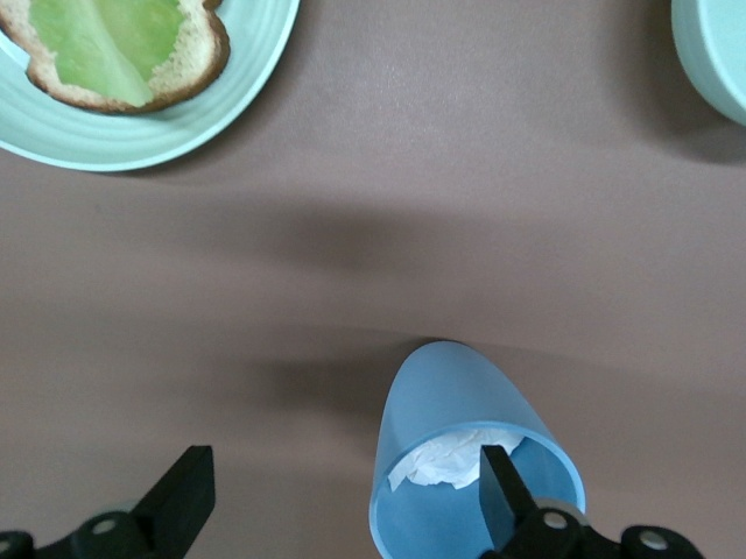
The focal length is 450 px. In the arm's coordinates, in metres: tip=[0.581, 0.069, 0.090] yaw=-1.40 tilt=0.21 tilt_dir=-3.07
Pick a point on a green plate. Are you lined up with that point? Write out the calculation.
Green plate: at (44, 131)
Where the gripper would land: (361, 344)
Gap right in the image ≈ -0.149 m
Gap up in the image ≈ 0.118 m
Image right, in the arm's axes = (cos(yaw), sin(yaw)) = (cos(-1.40), sin(-1.40)) = (0.170, -0.985)
Image up, in the arm's axes = (-sin(yaw), cos(yaw)) = (0.985, 0.170)
Move = gap right * image right + gap up * image up = -0.149 * (0.170, -0.985) + 0.118 * (0.985, 0.170) = (0.091, 0.167) m
New position = tip + move = (0.581, 0.069) + (0.091, 0.167) = (0.672, 0.236) m
Distance to move = sqrt(0.091^2 + 0.167^2) = 0.190 m
Lined up (within 0.02 m)? 0.190 >= 0.02, so no
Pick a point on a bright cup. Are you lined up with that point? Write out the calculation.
Bright cup: at (447, 389)
Where the gripper would land: (361, 344)
Gap right in the image ≈ 0.039 m
Gap up in the image ≈ 0.010 m, ignoring height (the point only appears below the landing spot because of the viewpoint)
Image right, in the arm's axes = (cos(yaw), sin(yaw)) = (cos(-1.40), sin(-1.40)) = (0.170, -0.985)
Image up, in the arm's axes = (-sin(yaw), cos(yaw)) = (0.985, 0.170)
Move = gap right * image right + gap up * image up = 0.039 * (0.170, -0.985) + 0.010 * (0.985, 0.170) = (0.016, -0.037) m
New position = tip + move = (0.581, 0.069) + (0.016, -0.037) = (0.597, 0.032) m
Distance to move = sqrt(0.016^2 + (-0.037)^2) = 0.040 m
Lined up (within 0.02 m)? 0.040 >= 0.02, so no
